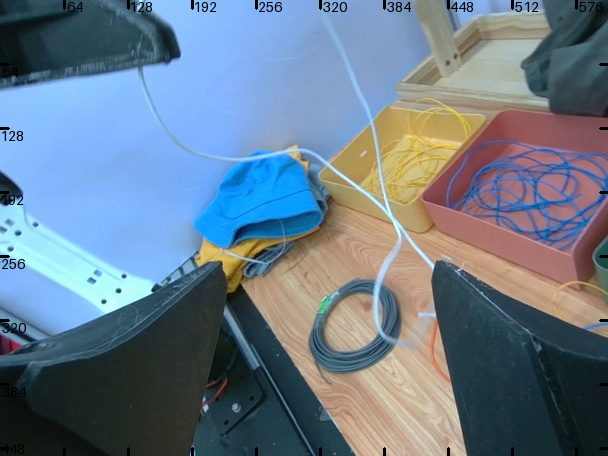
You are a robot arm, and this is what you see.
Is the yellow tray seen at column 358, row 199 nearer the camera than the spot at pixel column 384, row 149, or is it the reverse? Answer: yellow tray seen at column 358, row 199
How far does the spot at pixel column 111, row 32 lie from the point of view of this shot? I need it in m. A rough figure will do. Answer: 0.16
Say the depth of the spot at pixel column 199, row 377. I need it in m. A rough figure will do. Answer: 0.12
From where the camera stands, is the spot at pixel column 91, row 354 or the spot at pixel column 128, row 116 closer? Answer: spot at pixel column 91, row 354
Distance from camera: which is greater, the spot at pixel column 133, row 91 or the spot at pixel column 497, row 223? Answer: spot at pixel column 133, row 91
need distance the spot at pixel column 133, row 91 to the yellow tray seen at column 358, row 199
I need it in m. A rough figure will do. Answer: 0.42
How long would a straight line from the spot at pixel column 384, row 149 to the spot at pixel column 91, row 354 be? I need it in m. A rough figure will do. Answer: 0.68
